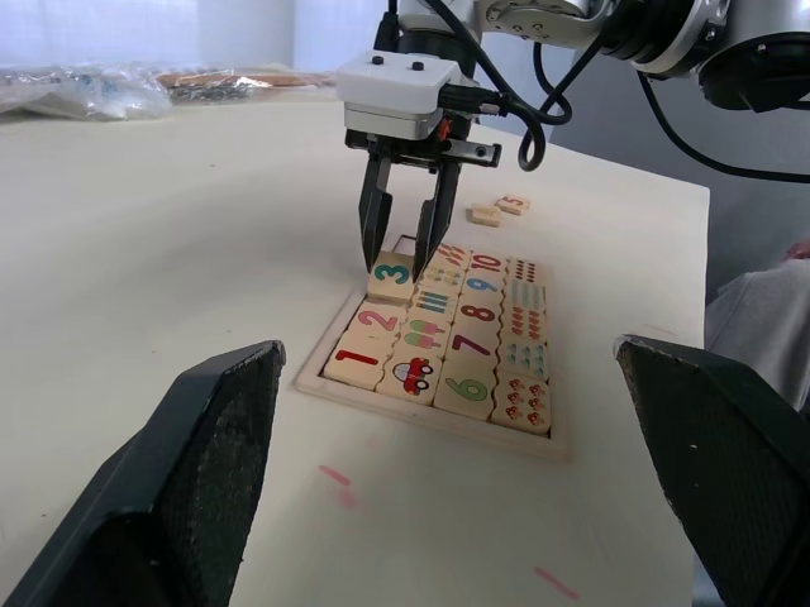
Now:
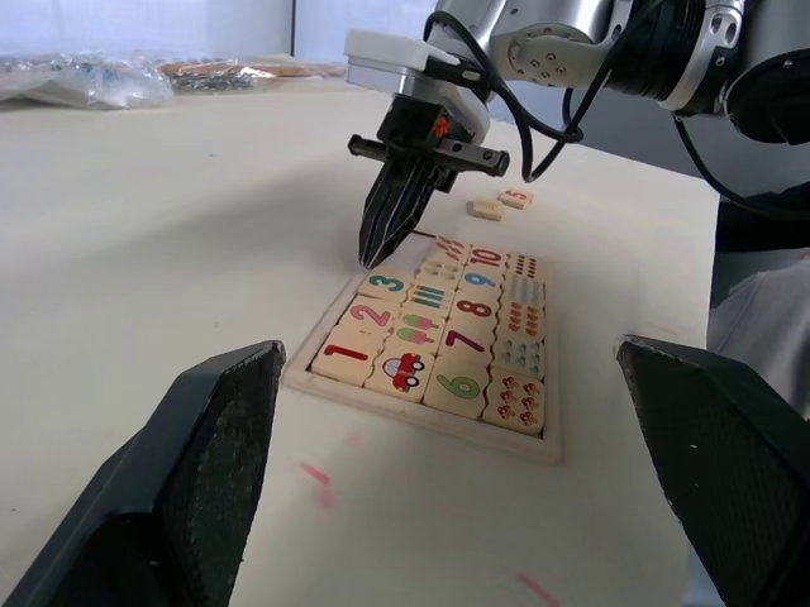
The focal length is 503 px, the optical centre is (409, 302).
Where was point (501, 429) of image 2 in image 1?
[511, 429]
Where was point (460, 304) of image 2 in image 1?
[463, 309]
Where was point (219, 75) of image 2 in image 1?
[216, 85]
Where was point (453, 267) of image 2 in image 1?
[455, 273]
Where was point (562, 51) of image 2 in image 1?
moved
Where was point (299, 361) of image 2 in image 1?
[311, 366]
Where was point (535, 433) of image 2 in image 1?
[543, 433]
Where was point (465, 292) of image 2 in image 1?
[468, 297]
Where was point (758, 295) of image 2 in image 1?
[746, 295]
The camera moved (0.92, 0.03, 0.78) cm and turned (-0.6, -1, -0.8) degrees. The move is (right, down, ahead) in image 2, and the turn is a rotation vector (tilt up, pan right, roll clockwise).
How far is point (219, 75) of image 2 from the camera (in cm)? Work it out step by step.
Same point in image 1: (216, 85)
Lens distortion: small
Corrected for the turn = (216, 85) rotated by (0.6, 1, 0.8) degrees = (228, 78)
Shift in x = 228 - 219 = 9 px, too small to triangulate
Depth by eye ≈ 71.0 cm
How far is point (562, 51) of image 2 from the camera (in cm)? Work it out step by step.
Same point in image 1: it moved, so can't triangulate
Depth by eye ≈ 30.6 cm
